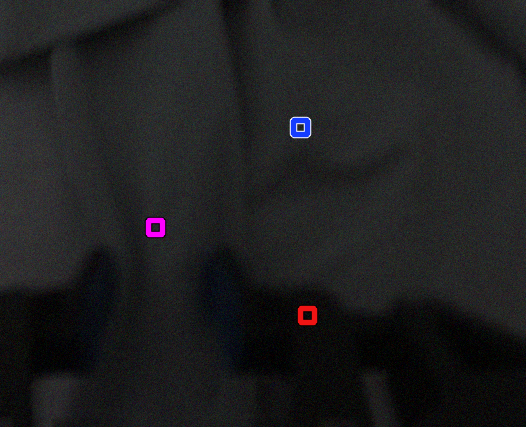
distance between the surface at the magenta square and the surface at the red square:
6.9 centimeters
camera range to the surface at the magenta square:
15.5 centimeters
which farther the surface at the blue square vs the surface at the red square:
The surface at the blue square
